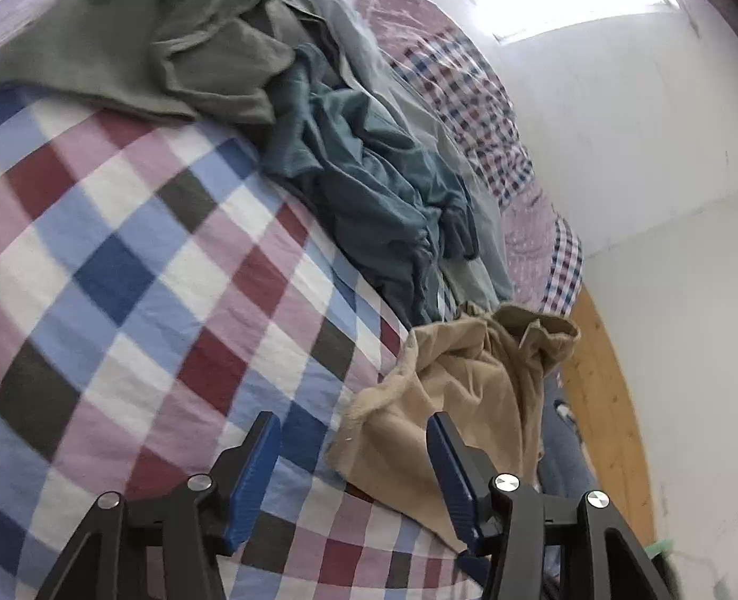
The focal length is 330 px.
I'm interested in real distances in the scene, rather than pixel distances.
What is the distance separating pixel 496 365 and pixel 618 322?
1346 millimetres

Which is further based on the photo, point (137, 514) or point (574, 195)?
point (574, 195)

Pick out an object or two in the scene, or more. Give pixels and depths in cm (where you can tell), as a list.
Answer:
- grey-green garment [172,48]
- sheet [119,266]: 8.7 cm

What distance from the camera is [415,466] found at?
152 millimetres

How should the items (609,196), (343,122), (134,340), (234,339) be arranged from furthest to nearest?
(609,196) → (343,122) → (234,339) → (134,340)

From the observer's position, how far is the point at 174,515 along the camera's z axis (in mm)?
54

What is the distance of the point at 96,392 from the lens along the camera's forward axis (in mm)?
69

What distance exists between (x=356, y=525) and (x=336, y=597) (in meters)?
0.042

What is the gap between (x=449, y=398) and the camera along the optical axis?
8.90 inches

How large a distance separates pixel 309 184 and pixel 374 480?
17.9cm

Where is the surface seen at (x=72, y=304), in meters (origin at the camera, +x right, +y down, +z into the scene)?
(-0.090, -0.002, 0.069)

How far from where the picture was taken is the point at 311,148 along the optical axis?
19.5 centimetres

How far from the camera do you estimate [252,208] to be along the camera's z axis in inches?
5.90

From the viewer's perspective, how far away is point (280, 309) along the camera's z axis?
5.64 inches

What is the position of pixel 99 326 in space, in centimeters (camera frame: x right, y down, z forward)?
(-8.4, 0.6, 7.6)

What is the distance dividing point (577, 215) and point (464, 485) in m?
1.675

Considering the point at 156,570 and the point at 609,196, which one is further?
the point at 609,196

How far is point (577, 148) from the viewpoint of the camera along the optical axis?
1.109 meters
